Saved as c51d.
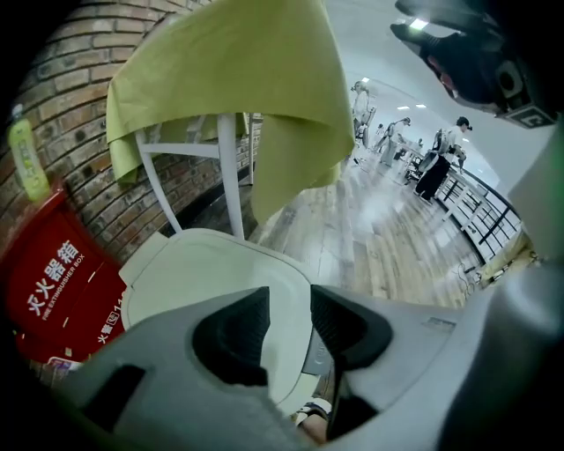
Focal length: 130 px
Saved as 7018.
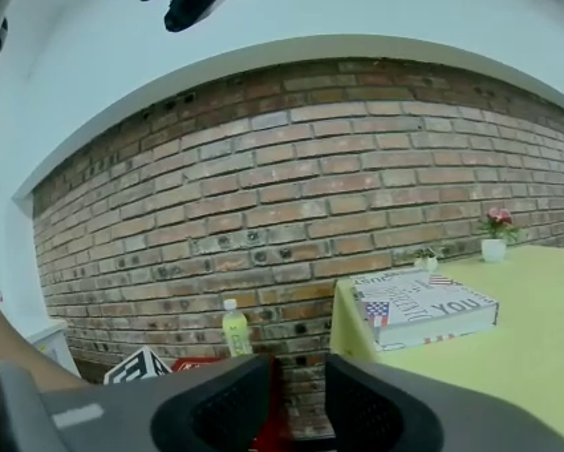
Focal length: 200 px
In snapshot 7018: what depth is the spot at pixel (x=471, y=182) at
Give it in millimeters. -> 507
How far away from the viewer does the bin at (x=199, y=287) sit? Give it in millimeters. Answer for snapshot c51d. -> 142
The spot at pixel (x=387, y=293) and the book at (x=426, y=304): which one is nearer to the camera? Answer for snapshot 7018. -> book at (x=426, y=304)
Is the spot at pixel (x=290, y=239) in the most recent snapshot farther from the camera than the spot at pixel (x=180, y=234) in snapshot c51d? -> Yep
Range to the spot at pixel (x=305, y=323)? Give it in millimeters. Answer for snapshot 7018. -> 555
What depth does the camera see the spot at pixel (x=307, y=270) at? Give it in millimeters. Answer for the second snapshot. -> 564
